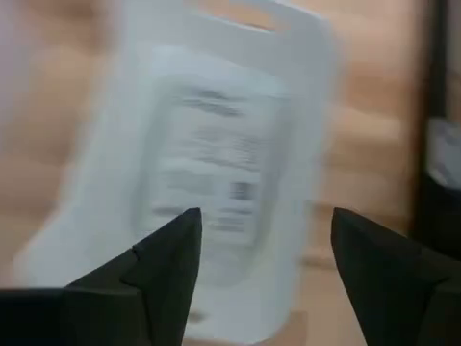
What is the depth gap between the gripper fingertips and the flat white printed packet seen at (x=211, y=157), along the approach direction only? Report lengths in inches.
4.9 inches
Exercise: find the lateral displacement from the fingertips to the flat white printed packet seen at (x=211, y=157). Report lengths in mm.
34 millimeters left
